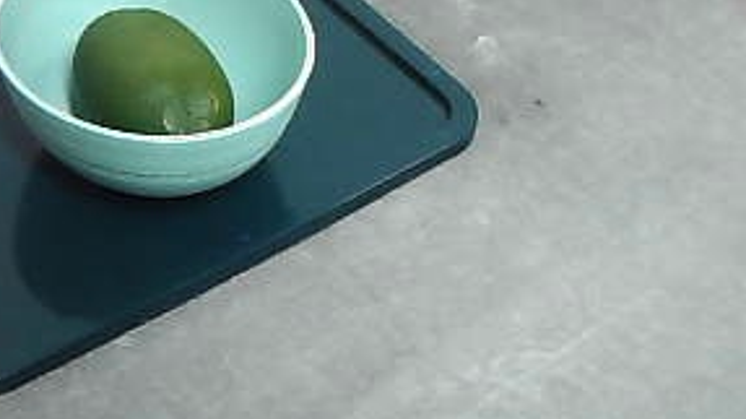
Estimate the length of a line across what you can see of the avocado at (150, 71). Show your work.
Real size ≈ 5.8 cm
Endpoints: (74, 71), (222, 71)
Size in pixels = 222 - 74 = 148 px
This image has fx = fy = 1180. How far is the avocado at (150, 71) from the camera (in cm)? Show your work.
Depth = focal length * real size / size in pixels = 1180 * 5.8 / 148 = 46.2 cm
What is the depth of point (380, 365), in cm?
44.7
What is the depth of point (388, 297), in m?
0.469
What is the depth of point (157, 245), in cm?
46.3
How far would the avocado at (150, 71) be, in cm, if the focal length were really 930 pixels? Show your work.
Depth = focal length * real size / size in pixels = 930 * 5.8 / 148 = 36.4 cm
